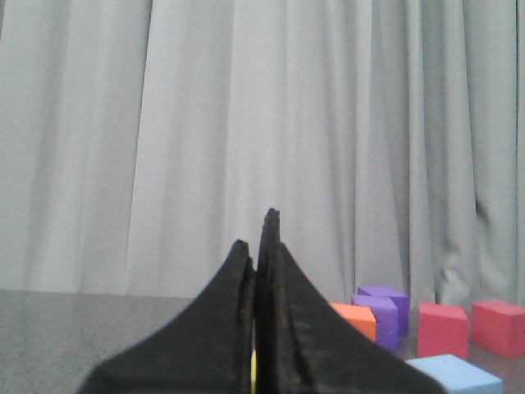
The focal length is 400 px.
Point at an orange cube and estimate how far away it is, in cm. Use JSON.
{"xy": [359, 316], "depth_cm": 52.0}
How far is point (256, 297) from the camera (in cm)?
12.1
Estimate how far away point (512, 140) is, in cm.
81.0
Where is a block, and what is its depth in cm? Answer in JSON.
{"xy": [498, 320], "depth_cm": 58.4}
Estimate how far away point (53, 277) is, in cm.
77.5
